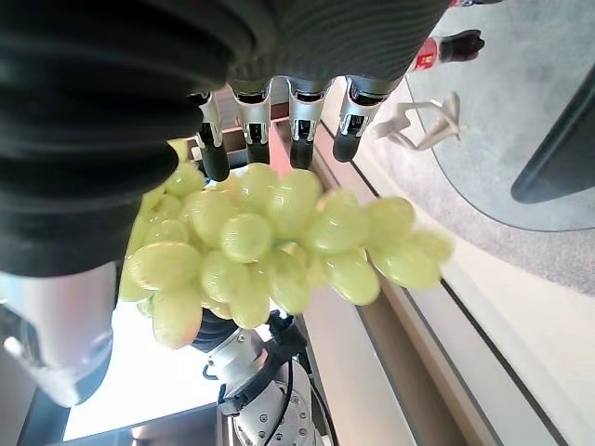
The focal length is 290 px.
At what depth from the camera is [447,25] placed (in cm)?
63.8

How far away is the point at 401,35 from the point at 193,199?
0.326ft

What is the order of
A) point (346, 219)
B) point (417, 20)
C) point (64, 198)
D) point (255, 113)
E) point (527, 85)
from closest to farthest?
point (64, 198) < point (417, 20) < point (346, 219) < point (255, 113) < point (527, 85)

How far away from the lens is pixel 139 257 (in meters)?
0.111

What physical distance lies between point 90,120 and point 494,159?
77.3cm

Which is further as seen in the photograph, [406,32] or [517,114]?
[517,114]

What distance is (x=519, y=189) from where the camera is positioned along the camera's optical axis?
591mm

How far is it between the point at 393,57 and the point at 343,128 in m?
0.072

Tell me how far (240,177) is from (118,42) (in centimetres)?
10.0

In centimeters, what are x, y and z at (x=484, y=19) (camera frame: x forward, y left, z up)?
(55.3, -38.2, 41.6)

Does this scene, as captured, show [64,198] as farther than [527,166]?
No

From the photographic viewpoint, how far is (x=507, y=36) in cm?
52.3

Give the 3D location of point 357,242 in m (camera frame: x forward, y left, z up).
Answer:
(0.125, -0.032, -0.002)

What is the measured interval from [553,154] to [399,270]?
0.567 metres

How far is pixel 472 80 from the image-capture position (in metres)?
0.619

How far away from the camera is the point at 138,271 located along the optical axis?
113 mm

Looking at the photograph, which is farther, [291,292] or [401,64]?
[291,292]

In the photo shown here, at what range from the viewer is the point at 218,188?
5.47 inches

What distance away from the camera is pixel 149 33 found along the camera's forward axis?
43 millimetres

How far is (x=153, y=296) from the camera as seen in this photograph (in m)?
0.123

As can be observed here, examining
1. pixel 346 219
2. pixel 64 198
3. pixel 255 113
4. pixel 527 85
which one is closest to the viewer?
pixel 64 198

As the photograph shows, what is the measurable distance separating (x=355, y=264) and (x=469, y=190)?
738mm

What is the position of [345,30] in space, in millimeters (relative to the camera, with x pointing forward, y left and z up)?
(80, -17, 57)
